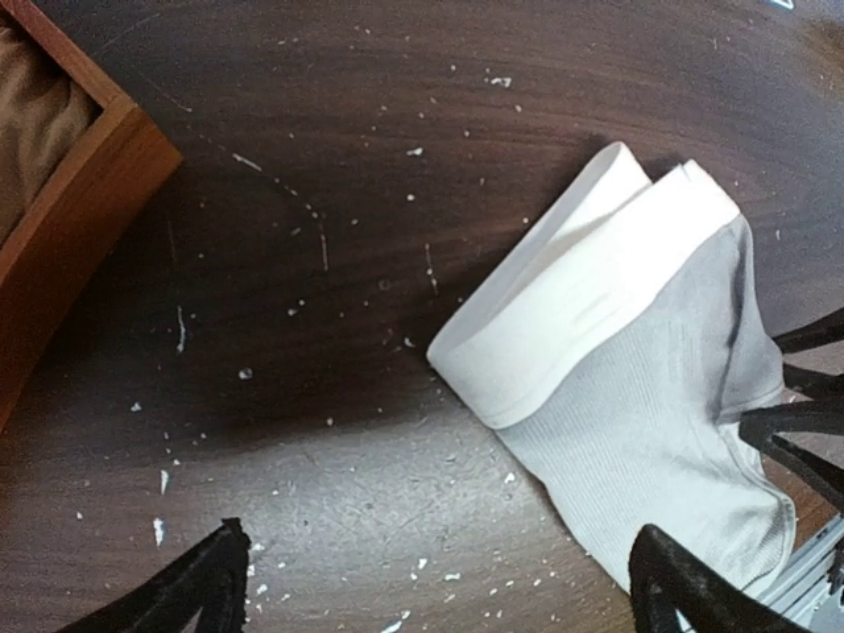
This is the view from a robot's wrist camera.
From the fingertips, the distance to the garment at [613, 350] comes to 0.113 metres.
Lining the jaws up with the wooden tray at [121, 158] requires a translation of 0.091 metres to the left and 0.089 metres up.
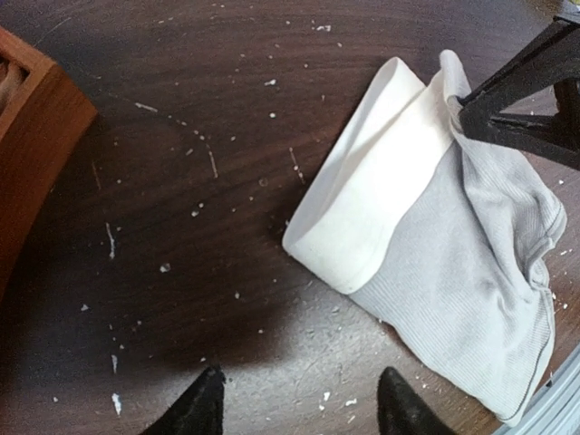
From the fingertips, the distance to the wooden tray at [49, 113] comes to 0.133 metres.
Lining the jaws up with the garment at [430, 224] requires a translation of 0.067 metres to the right and 0.025 metres up.
